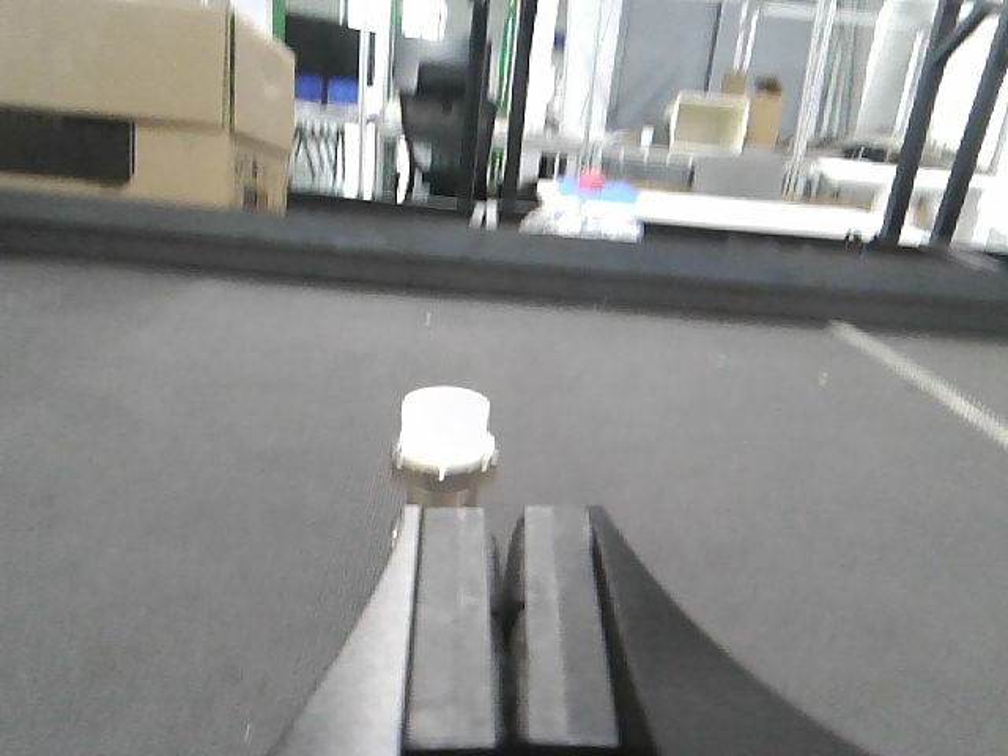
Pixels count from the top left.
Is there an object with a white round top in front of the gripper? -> Yes, there is.
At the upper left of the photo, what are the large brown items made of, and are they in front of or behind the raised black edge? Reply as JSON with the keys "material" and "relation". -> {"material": "cardboard", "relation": "behind the raised black edge"}
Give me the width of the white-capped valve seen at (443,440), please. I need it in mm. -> ~41 millimeters
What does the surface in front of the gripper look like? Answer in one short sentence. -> It is a flat, dark grey surface.
